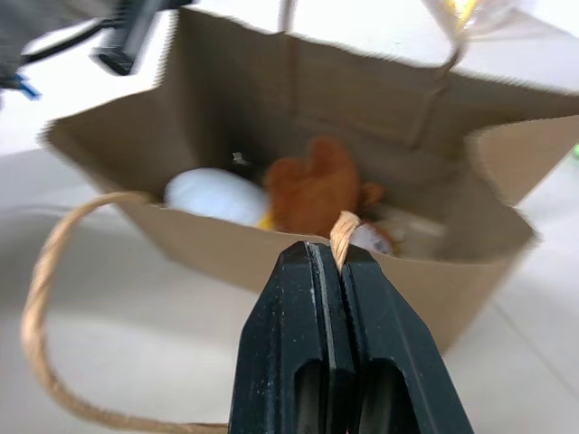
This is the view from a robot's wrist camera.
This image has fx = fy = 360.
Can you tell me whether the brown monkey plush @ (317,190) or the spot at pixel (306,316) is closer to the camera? spot at pixel (306,316)
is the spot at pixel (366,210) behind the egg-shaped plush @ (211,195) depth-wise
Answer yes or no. Yes.
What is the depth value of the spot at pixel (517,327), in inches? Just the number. 8.6
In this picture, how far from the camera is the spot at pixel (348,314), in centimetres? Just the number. 6.4
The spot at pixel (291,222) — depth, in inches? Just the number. 9.0
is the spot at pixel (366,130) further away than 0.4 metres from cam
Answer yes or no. No.
